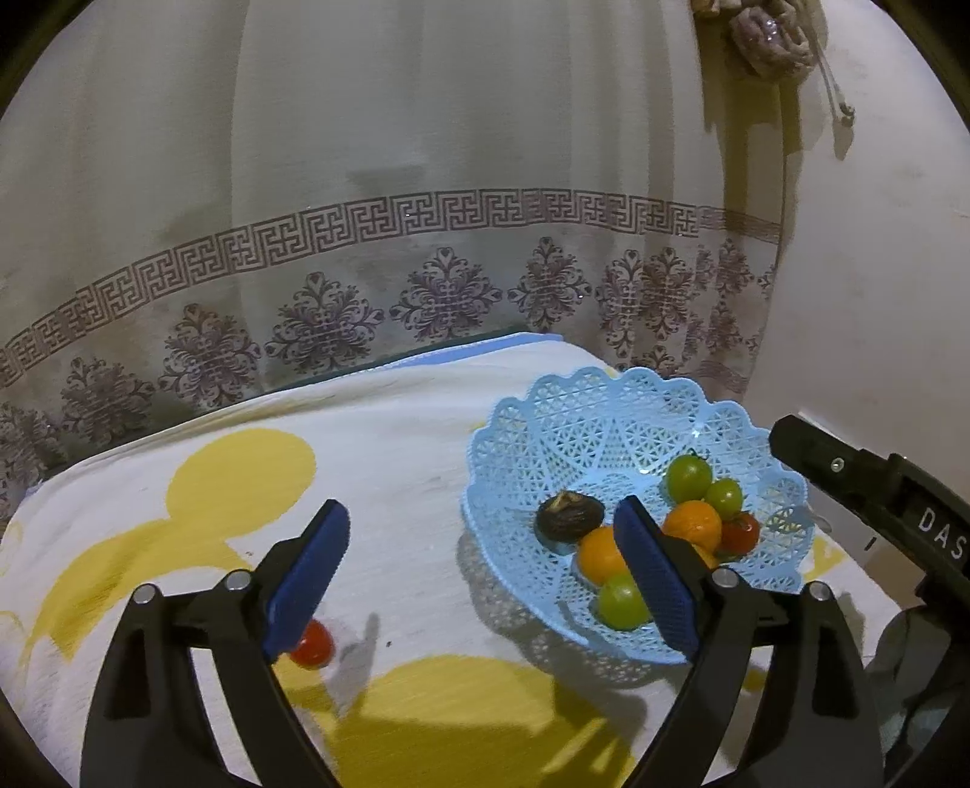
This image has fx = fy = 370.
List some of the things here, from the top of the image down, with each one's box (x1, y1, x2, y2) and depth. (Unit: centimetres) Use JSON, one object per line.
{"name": "blue plastic basket", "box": [463, 368, 814, 664], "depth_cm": 26.8}
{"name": "green tomato", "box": [665, 454, 713, 504], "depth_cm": 21.4}
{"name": "green tomato", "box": [704, 478, 744, 521], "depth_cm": 19.1}
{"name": "orange fruit", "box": [661, 501, 722, 553], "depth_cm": 17.7}
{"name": "red cherry tomato", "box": [720, 512, 760, 556], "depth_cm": 16.5}
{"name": "orange fruit", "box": [577, 526, 629, 586], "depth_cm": 17.0}
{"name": "green tomato", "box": [597, 573, 652, 631], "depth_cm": 14.2}
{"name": "red cherry tomato", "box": [290, 619, 335, 669], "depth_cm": 14.3}

